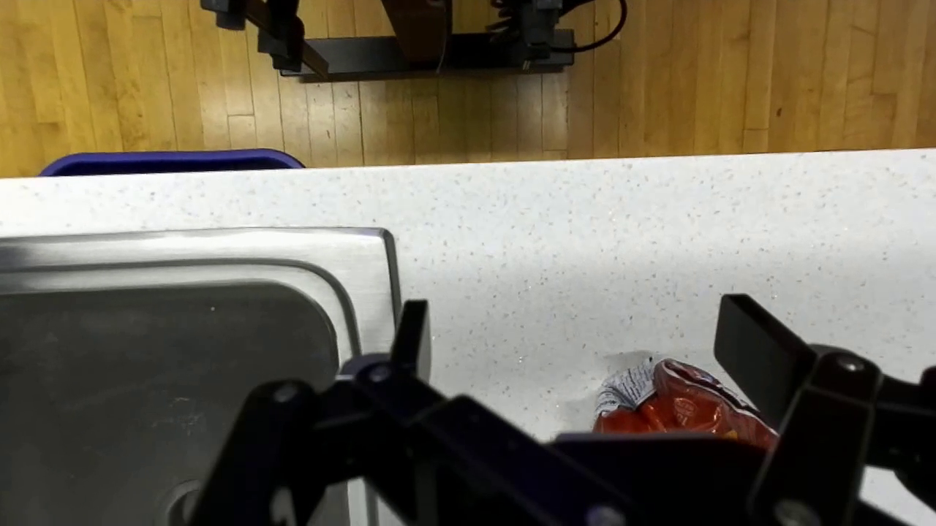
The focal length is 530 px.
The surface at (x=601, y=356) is 0.0 cm above the work surface.
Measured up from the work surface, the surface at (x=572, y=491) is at 31.0 cm.
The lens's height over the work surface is 37.6 cm.
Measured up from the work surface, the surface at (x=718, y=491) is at 30.4 cm.
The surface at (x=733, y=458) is 29.7 cm above the work surface.
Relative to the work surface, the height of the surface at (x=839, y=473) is 30.9 cm.
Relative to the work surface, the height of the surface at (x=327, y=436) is 27.5 cm.
